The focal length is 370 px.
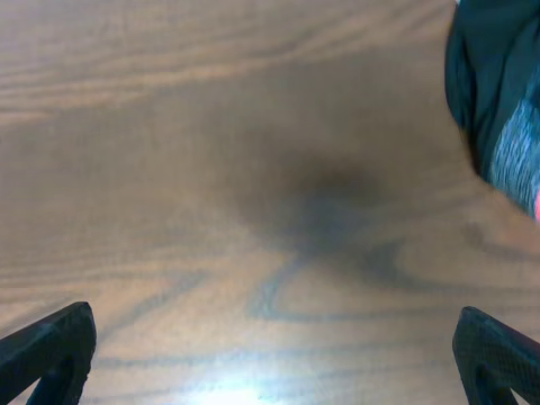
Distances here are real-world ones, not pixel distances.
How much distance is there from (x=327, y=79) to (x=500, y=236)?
19.5cm

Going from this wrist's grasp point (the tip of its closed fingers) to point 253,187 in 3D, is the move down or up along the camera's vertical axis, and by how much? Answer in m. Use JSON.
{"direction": "up", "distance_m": 0.047}

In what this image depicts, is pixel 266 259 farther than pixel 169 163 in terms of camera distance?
No

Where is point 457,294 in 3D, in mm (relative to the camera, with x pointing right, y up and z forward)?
(138, -68, 267)

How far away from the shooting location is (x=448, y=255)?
27.6cm

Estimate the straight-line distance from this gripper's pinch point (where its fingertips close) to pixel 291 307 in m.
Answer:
0.188

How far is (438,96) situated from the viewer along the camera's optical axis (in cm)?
31.7

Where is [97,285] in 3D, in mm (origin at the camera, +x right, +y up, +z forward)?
(-141, -68, 299)

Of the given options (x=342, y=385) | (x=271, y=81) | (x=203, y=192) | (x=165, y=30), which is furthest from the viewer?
(x=165, y=30)

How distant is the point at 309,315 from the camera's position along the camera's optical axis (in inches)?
10.79

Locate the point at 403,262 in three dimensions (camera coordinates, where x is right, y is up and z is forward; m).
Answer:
(0.102, -0.046, 0.278)

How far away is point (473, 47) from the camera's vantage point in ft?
0.962

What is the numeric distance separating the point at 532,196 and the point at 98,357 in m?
0.336

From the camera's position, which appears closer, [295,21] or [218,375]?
[218,375]

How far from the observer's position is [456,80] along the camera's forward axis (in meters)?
0.309

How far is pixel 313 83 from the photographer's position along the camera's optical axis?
33.5cm

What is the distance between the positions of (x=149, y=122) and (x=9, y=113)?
0.149 meters

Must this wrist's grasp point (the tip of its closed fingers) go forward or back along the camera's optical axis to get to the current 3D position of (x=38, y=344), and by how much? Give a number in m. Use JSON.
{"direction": "back", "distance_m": 0.021}

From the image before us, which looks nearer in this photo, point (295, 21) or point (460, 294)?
point (460, 294)

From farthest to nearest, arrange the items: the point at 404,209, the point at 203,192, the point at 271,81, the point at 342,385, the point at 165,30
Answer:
1. the point at 165,30
2. the point at 271,81
3. the point at 203,192
4. the point at 404,209
5. the point at 342,385

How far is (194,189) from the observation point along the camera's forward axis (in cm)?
31.6

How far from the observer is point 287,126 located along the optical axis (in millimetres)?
324

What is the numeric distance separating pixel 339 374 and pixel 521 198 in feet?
0.588

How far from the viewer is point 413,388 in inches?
9.90

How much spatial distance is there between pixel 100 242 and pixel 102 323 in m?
0.066

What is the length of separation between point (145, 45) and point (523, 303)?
40.3 centimetres

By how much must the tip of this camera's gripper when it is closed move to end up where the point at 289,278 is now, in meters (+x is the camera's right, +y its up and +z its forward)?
(0.014, -0.024, 0.189)
